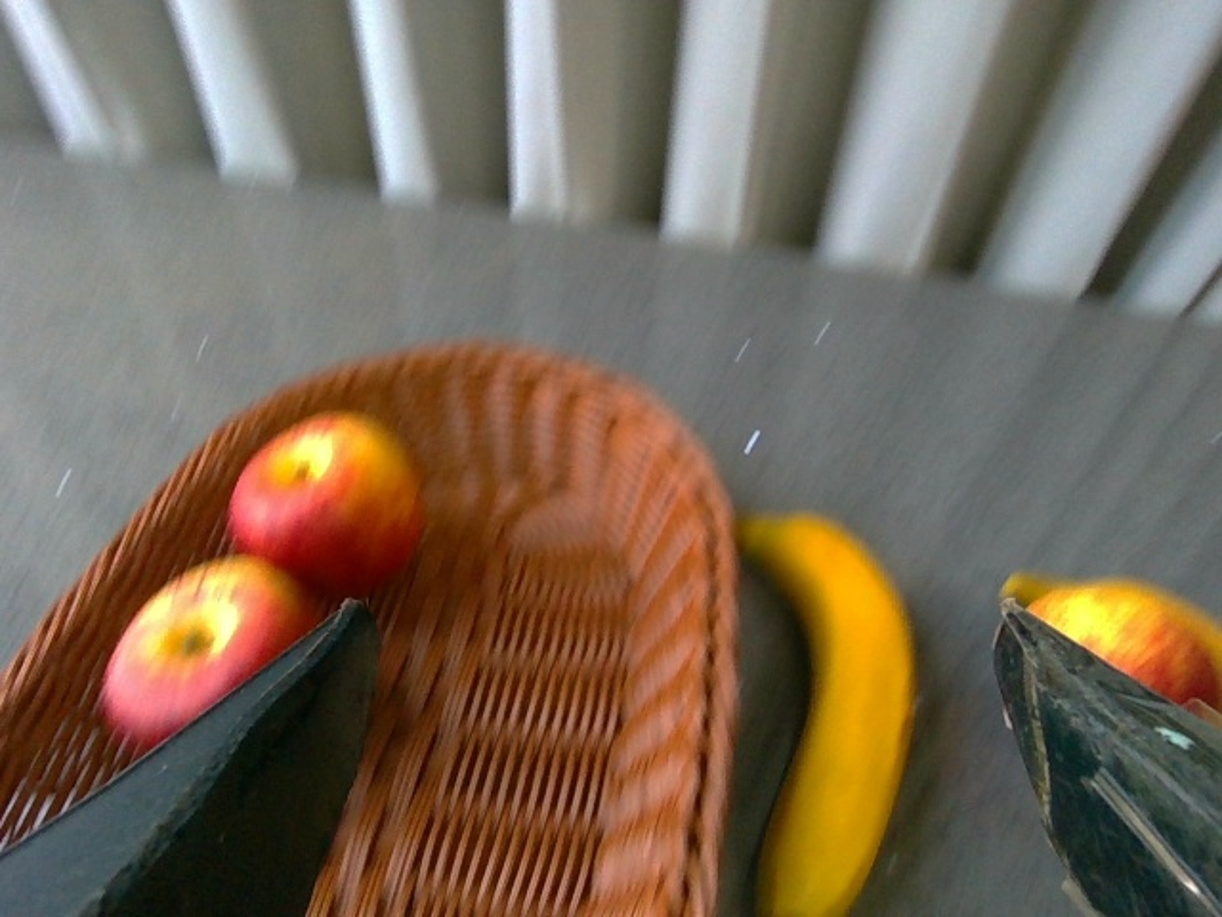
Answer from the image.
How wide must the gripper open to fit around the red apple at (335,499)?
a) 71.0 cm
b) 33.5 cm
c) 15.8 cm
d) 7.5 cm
d
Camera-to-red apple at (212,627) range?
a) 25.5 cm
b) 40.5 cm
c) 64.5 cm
a
